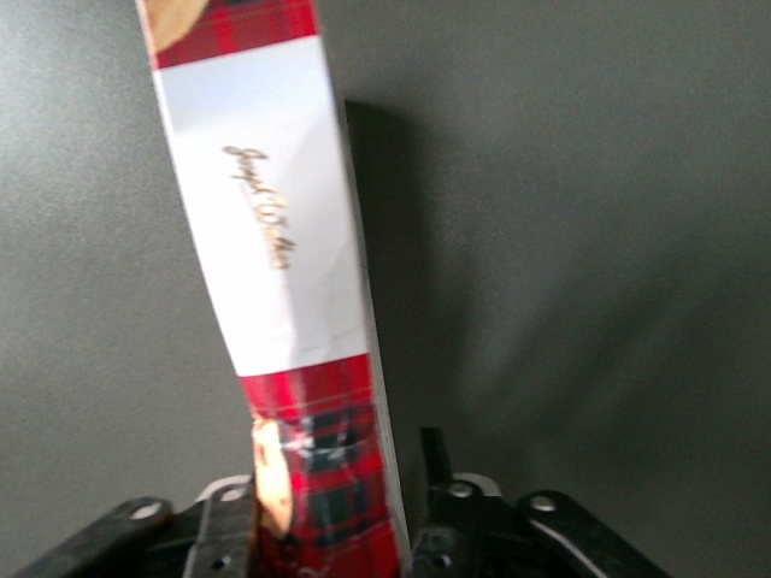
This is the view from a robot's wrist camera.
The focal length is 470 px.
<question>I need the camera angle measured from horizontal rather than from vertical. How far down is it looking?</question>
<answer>77°</answer>
